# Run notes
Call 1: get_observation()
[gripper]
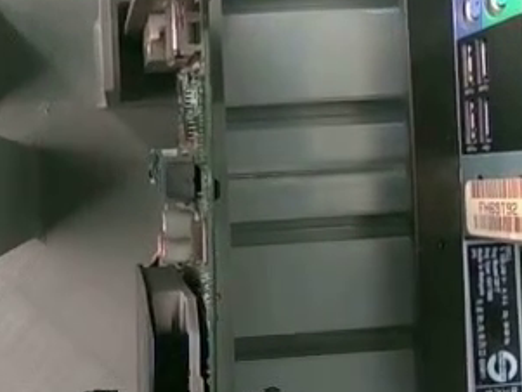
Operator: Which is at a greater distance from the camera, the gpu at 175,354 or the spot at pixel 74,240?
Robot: The spot at pixel 74,240.
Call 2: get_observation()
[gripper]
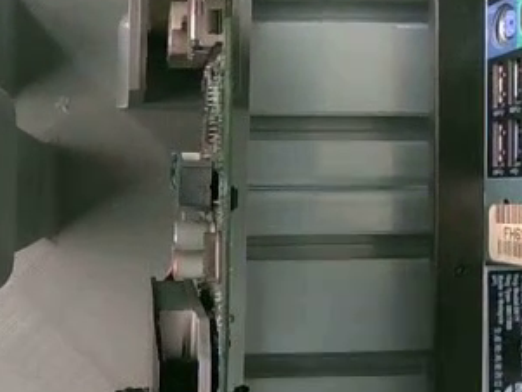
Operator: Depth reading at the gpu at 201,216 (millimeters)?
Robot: 151 millimeters.
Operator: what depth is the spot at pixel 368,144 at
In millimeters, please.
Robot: 237 millimeters.
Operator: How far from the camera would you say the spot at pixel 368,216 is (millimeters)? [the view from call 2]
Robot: 237 millimeters.
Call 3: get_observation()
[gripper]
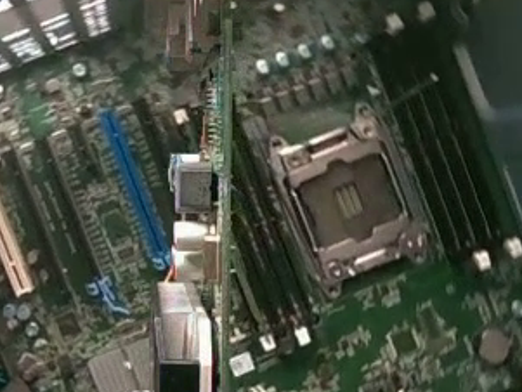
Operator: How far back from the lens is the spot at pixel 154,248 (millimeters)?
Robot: 393 millimeters.
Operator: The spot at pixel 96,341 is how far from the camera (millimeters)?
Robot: 395 millimeters.
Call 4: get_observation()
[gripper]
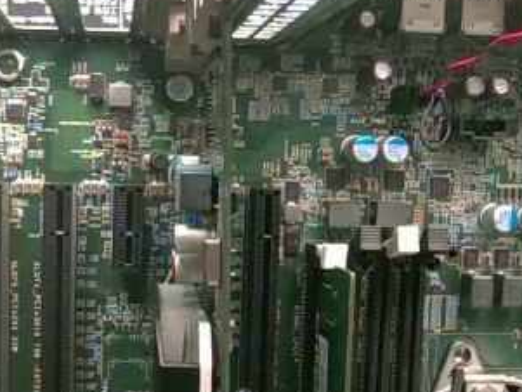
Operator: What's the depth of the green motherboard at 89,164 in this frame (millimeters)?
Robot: 203 millimeters.
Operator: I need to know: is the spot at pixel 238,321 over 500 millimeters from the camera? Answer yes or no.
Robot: No.
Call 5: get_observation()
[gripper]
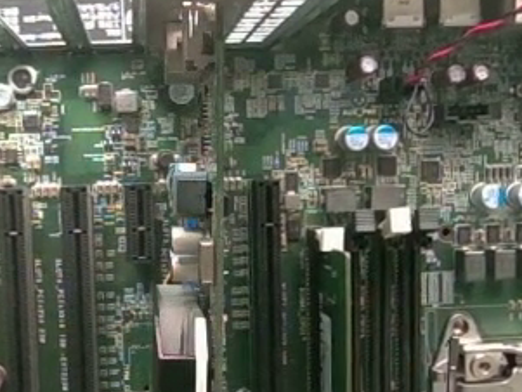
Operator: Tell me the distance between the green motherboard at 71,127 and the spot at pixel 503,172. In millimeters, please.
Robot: 146 millimeters.
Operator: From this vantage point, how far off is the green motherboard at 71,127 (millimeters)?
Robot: 218 millimeters.
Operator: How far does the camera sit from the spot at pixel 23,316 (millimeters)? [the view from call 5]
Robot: 217 millimeters.
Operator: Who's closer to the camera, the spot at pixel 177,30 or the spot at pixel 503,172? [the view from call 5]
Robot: The spot at pixel 177,30.
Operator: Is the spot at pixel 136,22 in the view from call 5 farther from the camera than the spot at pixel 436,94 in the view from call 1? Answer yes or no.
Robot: No.
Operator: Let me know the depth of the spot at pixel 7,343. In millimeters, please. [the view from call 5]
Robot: 216 millimeters.
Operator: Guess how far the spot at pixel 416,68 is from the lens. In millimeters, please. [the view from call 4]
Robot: 218 millimeters.
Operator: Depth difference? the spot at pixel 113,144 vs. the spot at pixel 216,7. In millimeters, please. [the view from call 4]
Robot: 54 millimeters.
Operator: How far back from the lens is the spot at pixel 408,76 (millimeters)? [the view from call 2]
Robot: 238 millimeters.
